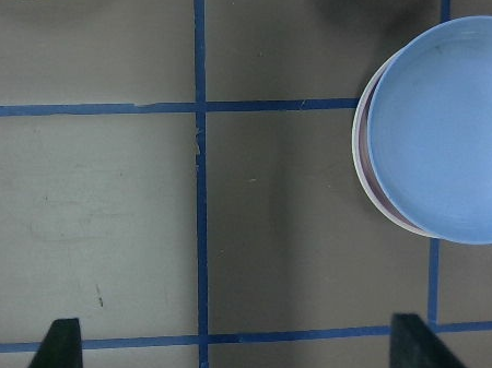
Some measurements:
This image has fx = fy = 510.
hand-frame displacement to the blue plate near (454, 117) (mm; positive means left and down and forward): [-243, -47, +351]
